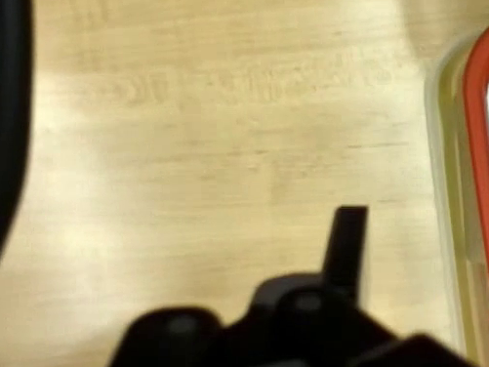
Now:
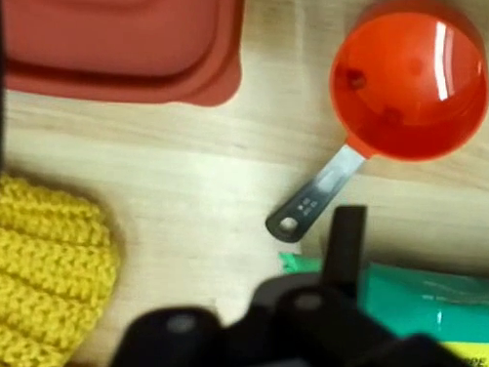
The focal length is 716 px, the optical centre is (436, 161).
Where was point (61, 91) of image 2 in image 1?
out of view
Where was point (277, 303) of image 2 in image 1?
on the gripper
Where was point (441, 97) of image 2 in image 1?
out of view
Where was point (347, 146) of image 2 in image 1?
out of view
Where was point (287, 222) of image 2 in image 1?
out of view
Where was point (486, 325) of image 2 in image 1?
out of view
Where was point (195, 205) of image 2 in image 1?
out of view
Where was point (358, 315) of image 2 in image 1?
on the gripper
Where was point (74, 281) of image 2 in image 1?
out of view
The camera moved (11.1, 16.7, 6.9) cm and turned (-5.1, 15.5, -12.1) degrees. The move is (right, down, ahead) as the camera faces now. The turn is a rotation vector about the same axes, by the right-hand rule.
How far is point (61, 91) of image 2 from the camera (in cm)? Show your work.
In image 1: out of view, so can't triangulate
Estimated depth: about 26.4 cm
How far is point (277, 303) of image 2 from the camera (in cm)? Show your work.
In image 1: it moves with the camera, so can't triangulate
Estimated depth: about 11.4 cm
